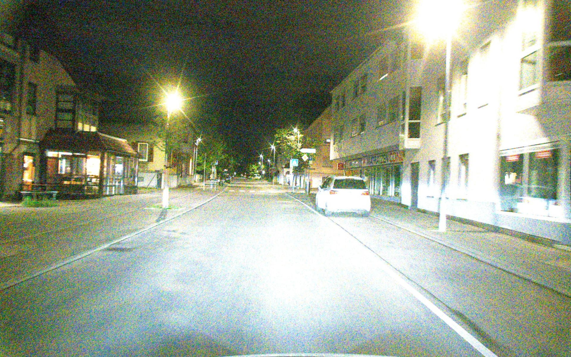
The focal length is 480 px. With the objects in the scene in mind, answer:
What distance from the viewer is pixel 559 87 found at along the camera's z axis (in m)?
10.3

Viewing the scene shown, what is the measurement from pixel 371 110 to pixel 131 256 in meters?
26.0

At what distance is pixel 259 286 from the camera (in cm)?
698

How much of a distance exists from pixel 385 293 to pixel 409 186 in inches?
738

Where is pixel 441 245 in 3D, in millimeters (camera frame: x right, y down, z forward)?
(3523, 1559, 11212)

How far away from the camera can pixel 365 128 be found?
34941 mm

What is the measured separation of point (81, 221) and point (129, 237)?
4020 millimetres

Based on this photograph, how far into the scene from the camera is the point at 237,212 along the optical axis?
68.5 ft

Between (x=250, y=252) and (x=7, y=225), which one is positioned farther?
(x=7, y=225)

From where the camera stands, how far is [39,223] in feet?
44.7

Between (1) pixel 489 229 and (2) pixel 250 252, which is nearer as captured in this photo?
(2) pixel 250 252

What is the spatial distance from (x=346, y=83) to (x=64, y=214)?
29.3m

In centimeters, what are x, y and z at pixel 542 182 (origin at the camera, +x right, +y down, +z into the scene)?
(742, 20, 1409)

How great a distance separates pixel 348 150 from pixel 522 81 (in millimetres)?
27805

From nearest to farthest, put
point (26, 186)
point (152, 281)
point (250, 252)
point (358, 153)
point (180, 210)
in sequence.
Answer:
1. point (152, 281)
2. point (250, 252)
3. point (180, 210)
4. point (26, 186)
5. point (358, 153)

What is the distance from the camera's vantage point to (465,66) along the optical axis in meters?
17.4

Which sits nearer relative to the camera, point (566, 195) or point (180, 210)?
point (566, 195)

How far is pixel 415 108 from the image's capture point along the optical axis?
77.3 feet

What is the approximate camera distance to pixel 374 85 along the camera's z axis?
32.3m

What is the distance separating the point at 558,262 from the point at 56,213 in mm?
15038

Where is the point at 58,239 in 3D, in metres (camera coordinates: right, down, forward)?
(-5.16, 1.35, 10.68)

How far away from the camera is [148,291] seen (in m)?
6.48

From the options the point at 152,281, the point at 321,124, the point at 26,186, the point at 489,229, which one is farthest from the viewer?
the point at 321,124
